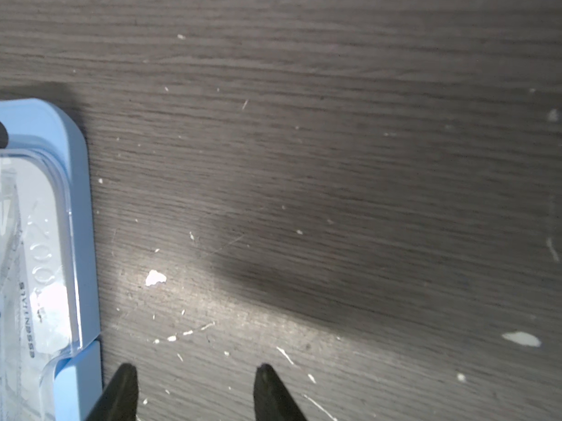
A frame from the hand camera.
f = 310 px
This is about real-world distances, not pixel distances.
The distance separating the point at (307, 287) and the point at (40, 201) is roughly 0.116 m.
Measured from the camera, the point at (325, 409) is 0.138 m away.
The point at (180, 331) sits 0.138 m from the camera.
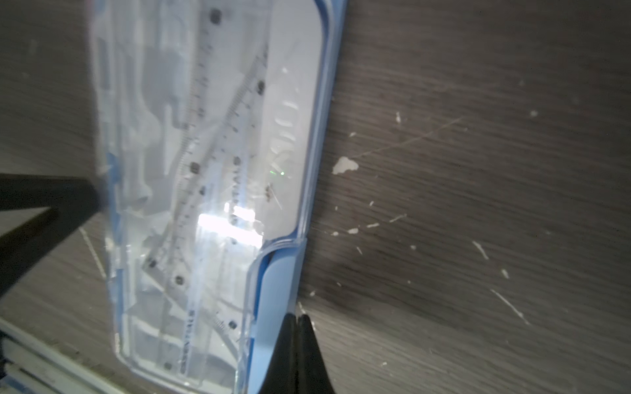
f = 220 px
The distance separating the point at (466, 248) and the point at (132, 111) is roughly 0.157 m.
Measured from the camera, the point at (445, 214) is 0.092 m away.
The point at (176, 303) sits 0.108 m from the camera.
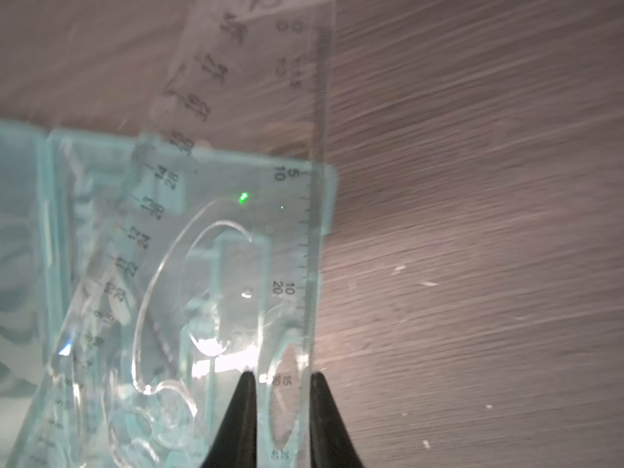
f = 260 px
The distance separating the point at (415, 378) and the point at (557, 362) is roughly 0.074 m.
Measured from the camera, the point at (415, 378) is 0.156 m away.
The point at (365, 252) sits 0.142 m from the camera.
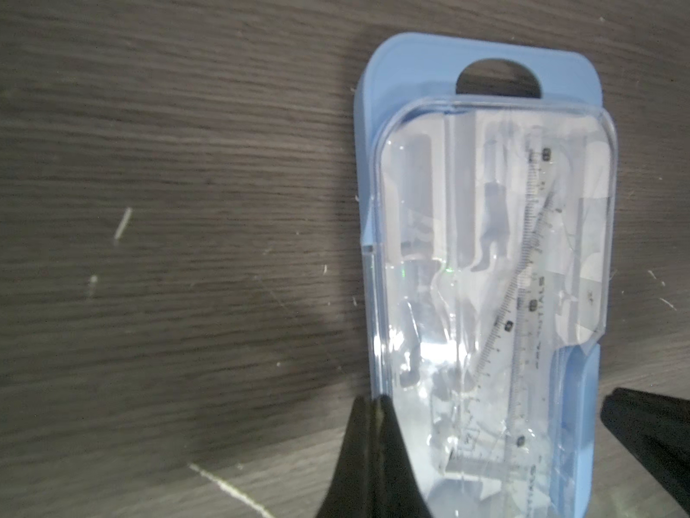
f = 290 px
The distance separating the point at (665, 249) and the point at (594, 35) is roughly 0.120 m.
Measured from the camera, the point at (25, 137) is 0.076 m away.
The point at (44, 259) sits 0.081 m from the camera.
